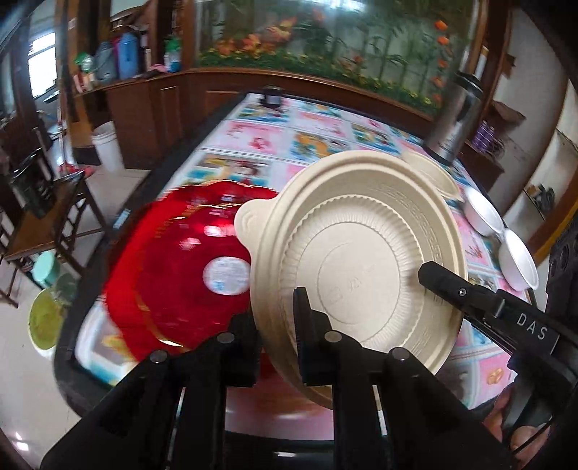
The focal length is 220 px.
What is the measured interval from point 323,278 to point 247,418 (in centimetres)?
12.8

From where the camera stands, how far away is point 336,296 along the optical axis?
13.5 centimetres

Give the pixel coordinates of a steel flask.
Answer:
(458, 119)

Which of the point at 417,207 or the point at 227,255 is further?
the point at 227,255

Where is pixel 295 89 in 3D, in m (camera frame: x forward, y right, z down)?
(1.101, 0.105, -0.869)

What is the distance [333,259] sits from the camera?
13.9 centimetres

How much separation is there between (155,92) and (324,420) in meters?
1.602

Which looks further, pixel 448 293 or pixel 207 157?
pixel 207 157

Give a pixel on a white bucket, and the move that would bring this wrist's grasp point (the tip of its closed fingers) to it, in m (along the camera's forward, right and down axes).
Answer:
(106, 144), offset (1.134, -1.358, -0.769)

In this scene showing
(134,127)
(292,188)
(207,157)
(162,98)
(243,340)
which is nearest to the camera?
(243,340)

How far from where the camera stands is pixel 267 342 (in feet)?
0.297

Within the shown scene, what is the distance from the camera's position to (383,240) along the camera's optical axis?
148mm

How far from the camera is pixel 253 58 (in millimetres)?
1008

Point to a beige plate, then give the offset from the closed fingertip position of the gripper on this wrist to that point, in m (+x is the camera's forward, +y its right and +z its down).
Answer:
(361,260), offset (0.013, 0.057, -0.019)

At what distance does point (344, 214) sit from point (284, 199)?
6.0cm

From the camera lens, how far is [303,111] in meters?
0.546

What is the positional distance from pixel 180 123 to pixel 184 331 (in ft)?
5.109

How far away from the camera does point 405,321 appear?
5.36 inches

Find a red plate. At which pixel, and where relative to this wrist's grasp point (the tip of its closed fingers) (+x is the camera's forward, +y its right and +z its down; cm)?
(173,267), offset (6.3, -9.8, -0.6)

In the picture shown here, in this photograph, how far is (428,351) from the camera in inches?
4.31

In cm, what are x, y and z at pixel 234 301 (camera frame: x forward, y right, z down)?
(19.8, -4.0, 5.9)
